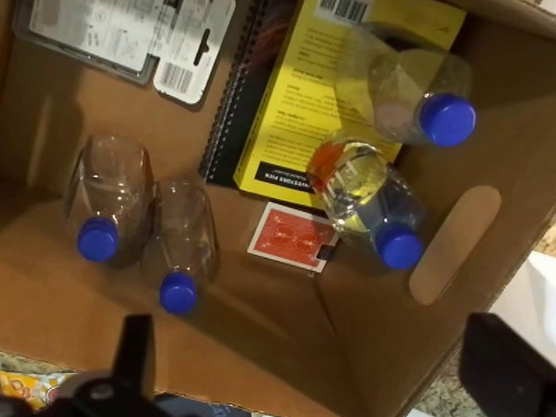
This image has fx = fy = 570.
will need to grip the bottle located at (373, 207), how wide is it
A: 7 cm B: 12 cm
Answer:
A
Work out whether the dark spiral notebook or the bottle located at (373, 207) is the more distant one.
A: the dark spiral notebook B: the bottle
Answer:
A
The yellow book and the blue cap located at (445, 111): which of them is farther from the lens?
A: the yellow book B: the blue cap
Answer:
A
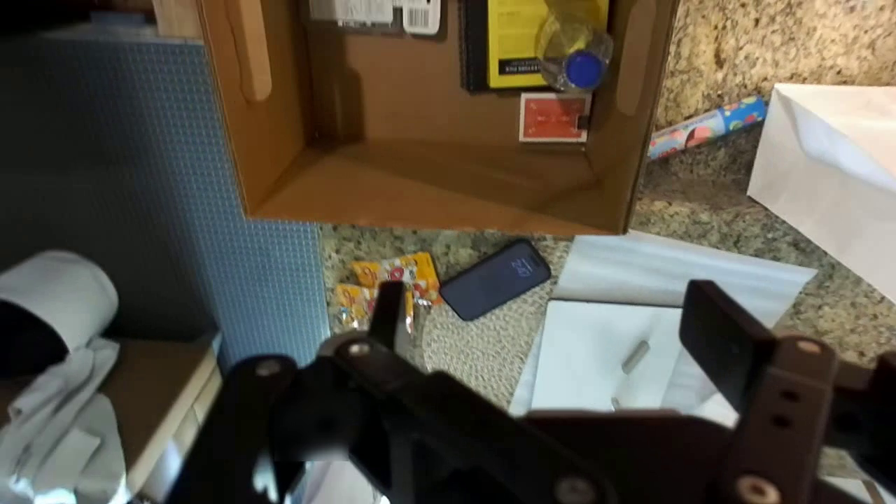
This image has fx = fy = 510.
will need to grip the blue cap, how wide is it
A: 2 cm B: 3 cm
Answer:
B
